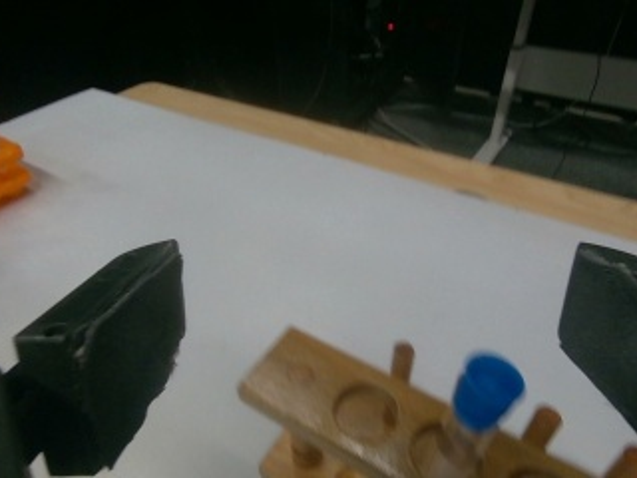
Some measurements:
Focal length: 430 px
Query: Okay, and how long is the blue cap at [490, 383] (centimetres)? Return JSON.
Result: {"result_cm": 2.2}
Query: Find the distance between the blue cap at [490, 383] and the camera. Give it in centimetres. Return JSON.
Result: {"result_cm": 11.6}
